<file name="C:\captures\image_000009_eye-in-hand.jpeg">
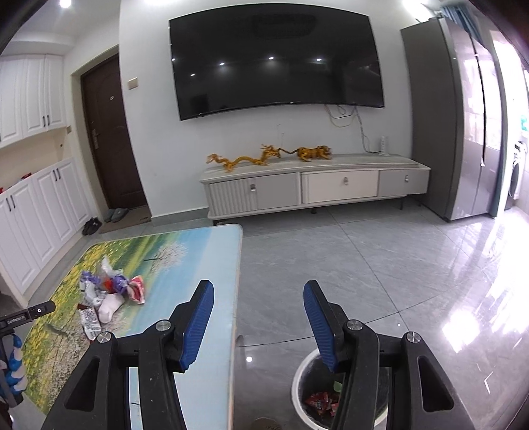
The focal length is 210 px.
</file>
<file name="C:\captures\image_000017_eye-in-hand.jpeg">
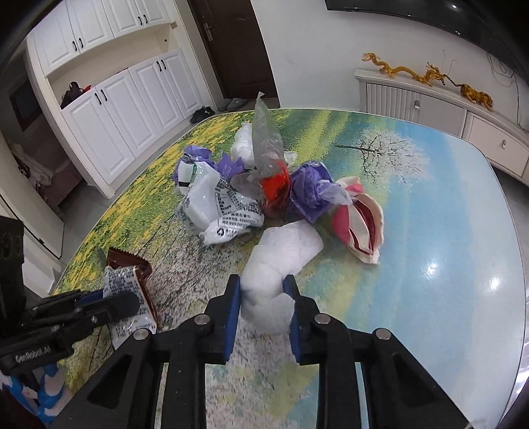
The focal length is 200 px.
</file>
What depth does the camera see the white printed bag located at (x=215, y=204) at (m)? about 0.15 m
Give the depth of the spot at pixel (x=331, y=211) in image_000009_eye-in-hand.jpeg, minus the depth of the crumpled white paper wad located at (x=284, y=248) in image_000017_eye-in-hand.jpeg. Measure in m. 1.47 m
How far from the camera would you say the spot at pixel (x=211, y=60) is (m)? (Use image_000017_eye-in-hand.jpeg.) about 1.67 m
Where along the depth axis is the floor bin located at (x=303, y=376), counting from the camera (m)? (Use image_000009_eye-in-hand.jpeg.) about 0.37 m
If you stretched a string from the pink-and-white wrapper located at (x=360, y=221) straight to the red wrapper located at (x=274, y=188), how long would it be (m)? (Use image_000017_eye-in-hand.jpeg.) about 0.06 m
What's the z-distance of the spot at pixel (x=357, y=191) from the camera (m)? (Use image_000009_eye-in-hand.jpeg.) about 1.42 m
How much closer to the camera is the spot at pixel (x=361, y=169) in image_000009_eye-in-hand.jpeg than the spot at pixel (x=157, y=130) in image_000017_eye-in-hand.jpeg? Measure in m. 0.30 m
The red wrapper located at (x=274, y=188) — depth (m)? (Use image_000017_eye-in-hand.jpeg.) about 0.13 m
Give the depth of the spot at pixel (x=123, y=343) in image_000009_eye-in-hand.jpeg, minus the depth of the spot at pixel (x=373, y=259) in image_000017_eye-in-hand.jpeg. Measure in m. -0.06 m
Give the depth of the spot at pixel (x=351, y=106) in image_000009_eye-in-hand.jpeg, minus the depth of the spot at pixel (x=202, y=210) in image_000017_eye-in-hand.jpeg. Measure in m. 1.27 m
